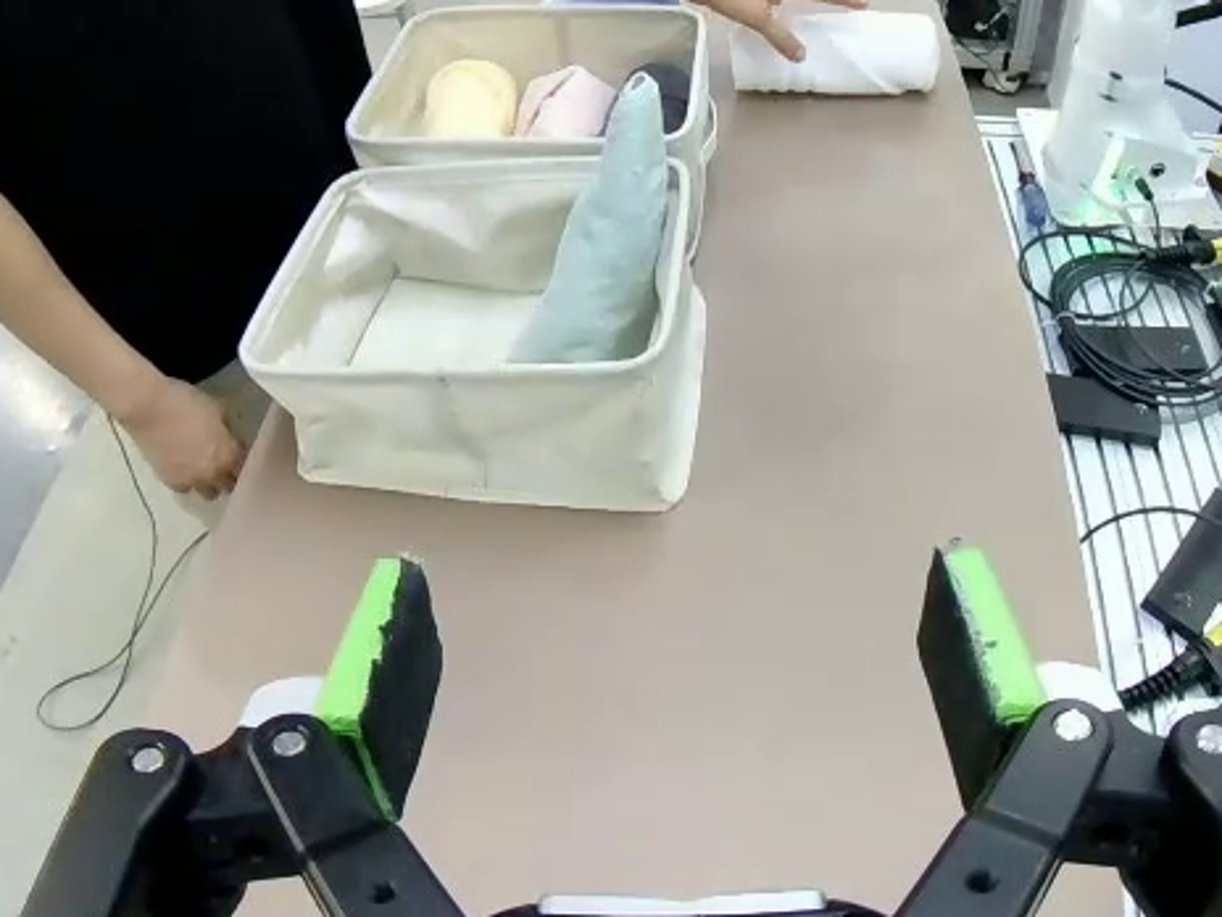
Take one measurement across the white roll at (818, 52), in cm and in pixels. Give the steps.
Physical size ≈ 21.5 cm
Opposite edges: (733, 52), (938, 52)
Apparent size = 938 - 733 = 205 px
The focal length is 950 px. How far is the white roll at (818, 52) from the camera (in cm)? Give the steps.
Depth = focal length × physical size / apparent size = 950 × 21.5 / 205 = 99.6 cm
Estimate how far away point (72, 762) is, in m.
1.31
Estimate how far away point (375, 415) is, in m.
0.58
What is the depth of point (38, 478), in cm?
178.8
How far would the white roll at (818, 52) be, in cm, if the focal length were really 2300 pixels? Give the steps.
Depth = focal length × physical size / apparent size = 2300 × 21.5 / 205 = 241.2 cm
